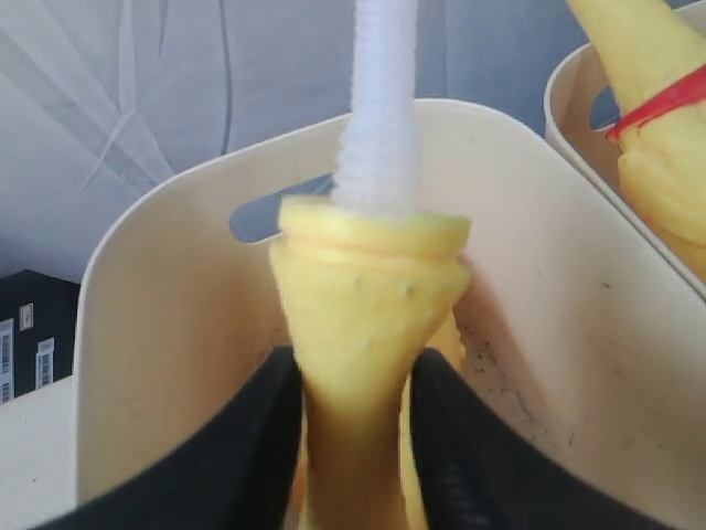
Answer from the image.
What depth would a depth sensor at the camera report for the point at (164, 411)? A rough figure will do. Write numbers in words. Nineteen centimetres.
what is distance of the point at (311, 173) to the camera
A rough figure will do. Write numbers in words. Twenty-five centimetres.
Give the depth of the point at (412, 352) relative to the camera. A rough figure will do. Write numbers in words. Ten centimetres.
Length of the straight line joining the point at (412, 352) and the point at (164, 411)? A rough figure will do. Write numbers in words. Thirteen centimetres.
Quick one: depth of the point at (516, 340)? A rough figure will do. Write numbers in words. Twenty-eight centimetres.
